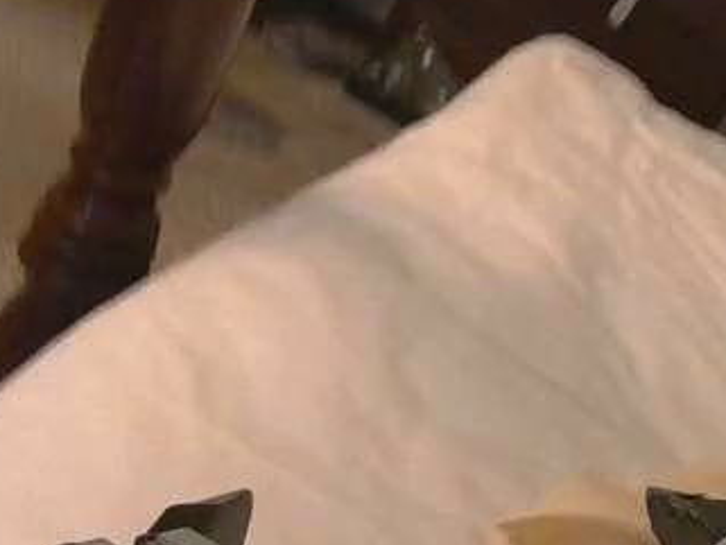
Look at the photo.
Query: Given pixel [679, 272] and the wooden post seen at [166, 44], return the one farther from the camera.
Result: pixel [679, 272]
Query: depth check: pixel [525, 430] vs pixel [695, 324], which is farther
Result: pixel [695, 324]
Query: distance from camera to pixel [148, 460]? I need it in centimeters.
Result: 31
